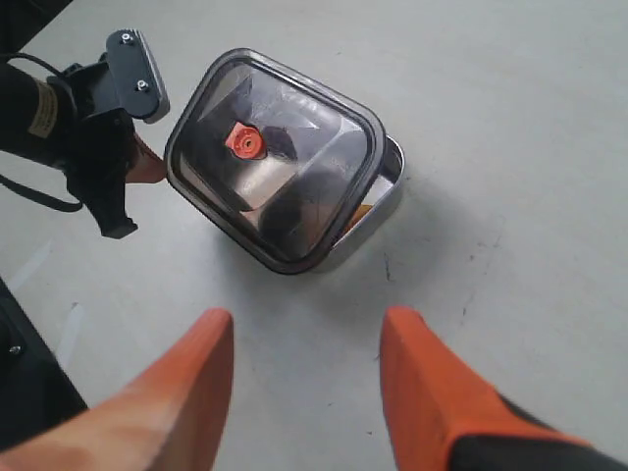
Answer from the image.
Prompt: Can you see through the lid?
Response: Yes, the lid is see-through.

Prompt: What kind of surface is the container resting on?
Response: It is resting on a plain, pale surface with a few dark marks.

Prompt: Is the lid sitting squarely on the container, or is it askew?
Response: Askew, not fully covering it

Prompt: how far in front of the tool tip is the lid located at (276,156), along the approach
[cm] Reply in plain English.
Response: Something like 35.4 cm.

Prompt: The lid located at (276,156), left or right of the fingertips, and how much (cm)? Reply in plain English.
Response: 3.0 cm left or so.

